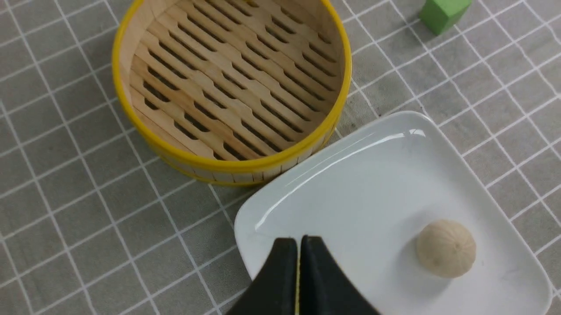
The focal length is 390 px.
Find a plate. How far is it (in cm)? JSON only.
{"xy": [390, 180], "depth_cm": 40.8}
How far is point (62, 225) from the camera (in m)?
0.387
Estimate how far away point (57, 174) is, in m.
0.402
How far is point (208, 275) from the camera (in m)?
0.380
